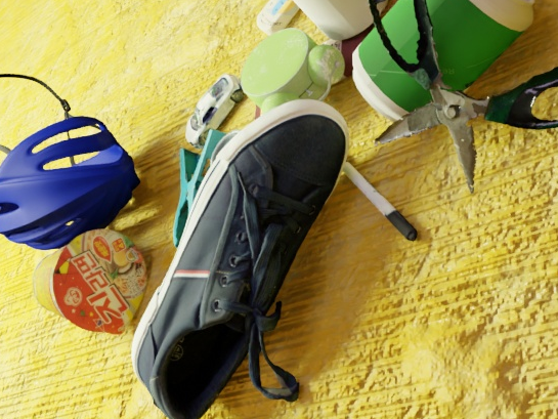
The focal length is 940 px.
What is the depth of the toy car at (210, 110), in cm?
100.4
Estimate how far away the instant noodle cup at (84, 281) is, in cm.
98.4
